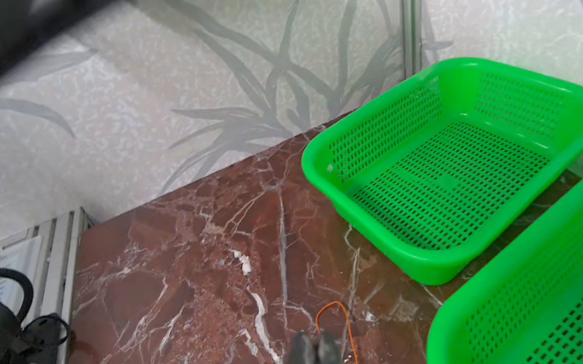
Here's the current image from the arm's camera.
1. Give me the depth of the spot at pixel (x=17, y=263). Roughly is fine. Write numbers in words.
Six hundred thirty-nine millimetres
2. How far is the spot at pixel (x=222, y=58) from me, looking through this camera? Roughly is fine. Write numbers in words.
Six hundred sixty-one millimetres
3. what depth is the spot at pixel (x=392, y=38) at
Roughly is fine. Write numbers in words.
Seven hundred sixty-five millimetres
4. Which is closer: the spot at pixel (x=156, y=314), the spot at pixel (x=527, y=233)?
The spot at pixel (x=527, y=233)
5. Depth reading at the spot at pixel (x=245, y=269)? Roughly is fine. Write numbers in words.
Five hundred twenty-nine millimetres
